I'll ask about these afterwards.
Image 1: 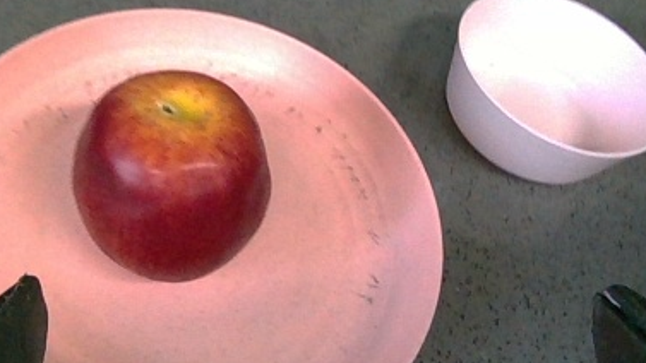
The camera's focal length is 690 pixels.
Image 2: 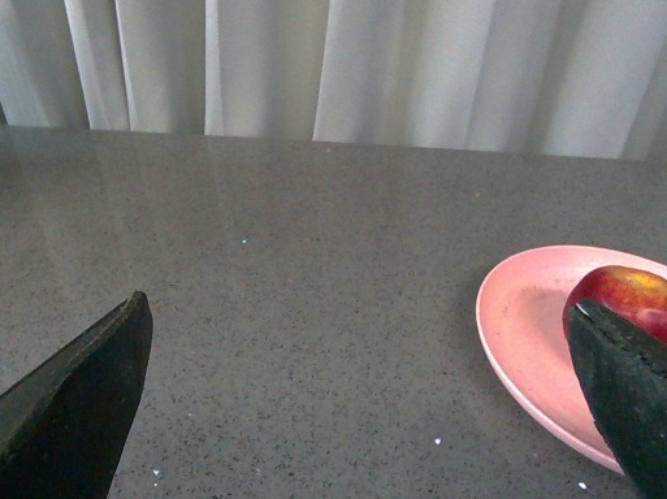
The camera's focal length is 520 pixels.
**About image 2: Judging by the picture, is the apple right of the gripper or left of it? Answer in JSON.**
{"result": "right"}

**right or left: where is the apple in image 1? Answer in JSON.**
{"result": "left"}

